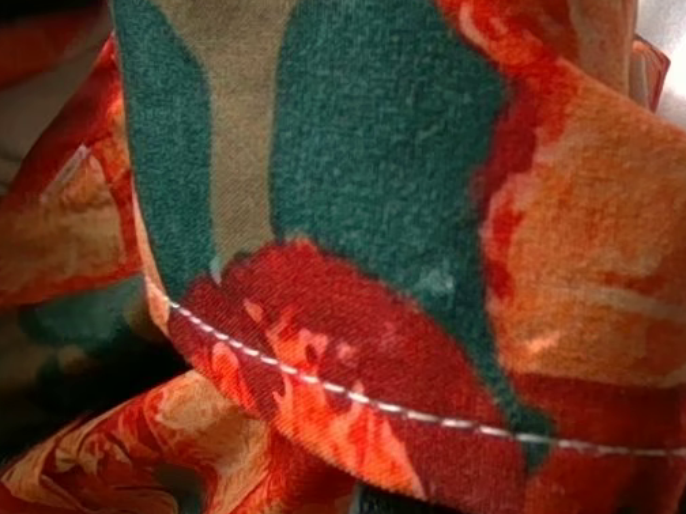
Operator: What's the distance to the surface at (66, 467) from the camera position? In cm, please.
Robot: That's 19 centimeters.
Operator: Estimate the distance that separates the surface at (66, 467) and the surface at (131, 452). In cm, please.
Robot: 2 centimeters or so.
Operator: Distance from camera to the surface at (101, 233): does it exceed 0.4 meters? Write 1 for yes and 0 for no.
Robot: 0
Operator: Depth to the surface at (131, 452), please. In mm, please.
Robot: About 175 millimeters from the camera.
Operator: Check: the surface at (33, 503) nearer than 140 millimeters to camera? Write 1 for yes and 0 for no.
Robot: 0
